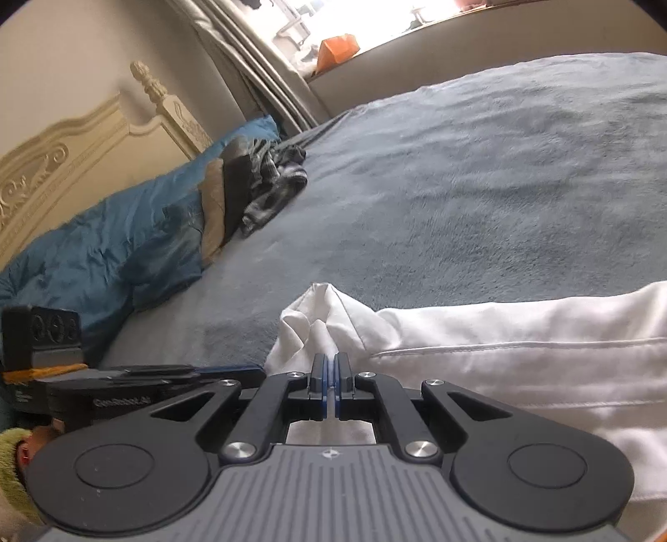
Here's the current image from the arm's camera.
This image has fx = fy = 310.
From where the picture was taken, the spot at pixel column 407, row 99 is about 60.6 centimeters away.
The picture puts the spot at pixel column 540, row 463 at a depth of 4.2 centimeters.
Of the spot at pixel column 324, row 110 and the spot at pixel column 496, row 187, the one in front from the camera's view is the spot at pixel column 496, row 187.
The spot at pixel column 156, row 292 has a depth from the camera of 55.2 centimeters.
Taking depth into account, the spot at pixel column 496, row 187 and the spot at pixel column 128, row 236 are 81.7 centimeters apart.
Comparing how far the spot at pixel column 177, row 180 and the spot at pixel column 128, row 236 are from the camera, the farther is the spot at pixel column 177, row 180.
